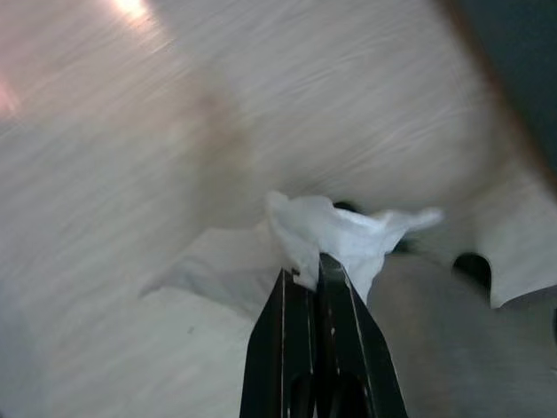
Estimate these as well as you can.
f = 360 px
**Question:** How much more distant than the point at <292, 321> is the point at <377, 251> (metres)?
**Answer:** Roughly 0.064 m.

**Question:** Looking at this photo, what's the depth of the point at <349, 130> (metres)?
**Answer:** Roughly 0.603 m.

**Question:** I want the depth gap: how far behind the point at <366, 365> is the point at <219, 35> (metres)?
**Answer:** Roughly 0.568 m.

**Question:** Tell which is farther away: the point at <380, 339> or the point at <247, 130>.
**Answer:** The point at <247, 130>.

